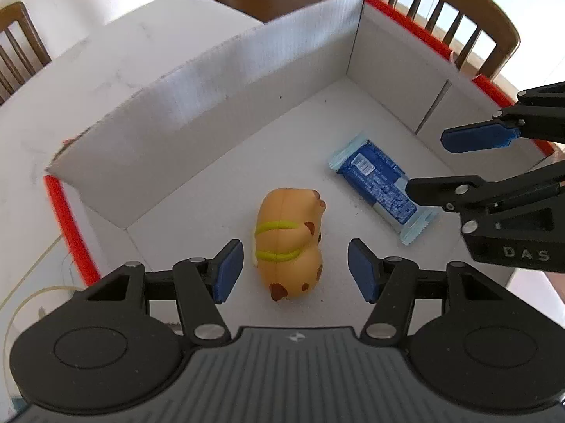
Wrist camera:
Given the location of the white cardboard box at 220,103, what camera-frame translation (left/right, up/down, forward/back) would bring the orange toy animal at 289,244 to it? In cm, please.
left by 5.0 centimeters; up by 9.5 centimeters; forward by 2.7 centimeters

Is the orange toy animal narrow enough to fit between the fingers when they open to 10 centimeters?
yes

